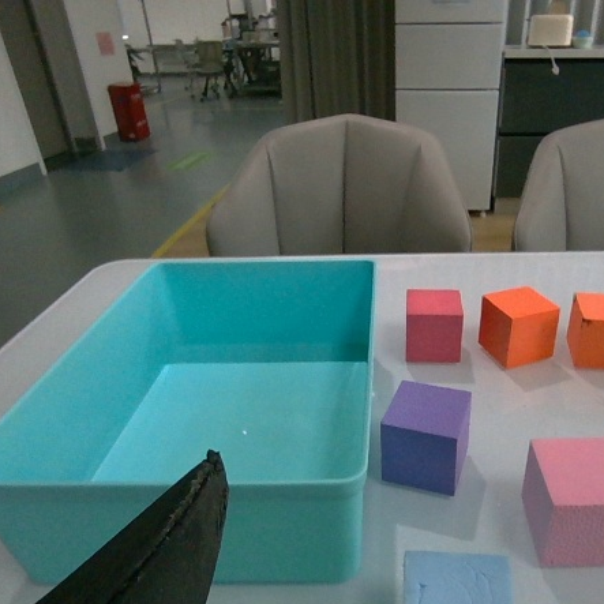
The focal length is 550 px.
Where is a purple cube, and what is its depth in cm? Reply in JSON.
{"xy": [426, 423], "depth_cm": 40.1}
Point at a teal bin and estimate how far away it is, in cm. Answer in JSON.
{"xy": [240, 360], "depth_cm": 58.8}
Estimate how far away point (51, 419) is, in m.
0.383
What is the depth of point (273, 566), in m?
0.343
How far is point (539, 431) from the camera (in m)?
0.489
